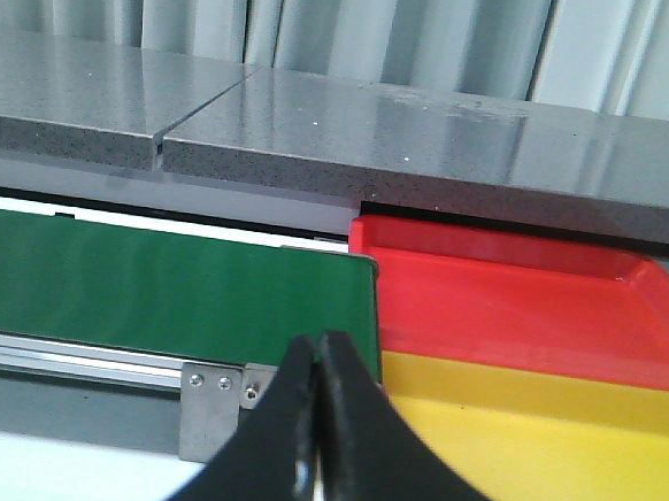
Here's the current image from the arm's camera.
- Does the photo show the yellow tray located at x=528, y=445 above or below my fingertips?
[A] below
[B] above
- A
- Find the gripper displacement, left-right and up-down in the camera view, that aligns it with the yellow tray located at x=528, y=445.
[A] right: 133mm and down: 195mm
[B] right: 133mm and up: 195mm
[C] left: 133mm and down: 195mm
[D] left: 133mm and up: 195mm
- A
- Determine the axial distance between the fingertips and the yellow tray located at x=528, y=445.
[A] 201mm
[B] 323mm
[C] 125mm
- A
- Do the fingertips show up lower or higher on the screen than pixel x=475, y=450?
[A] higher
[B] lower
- A
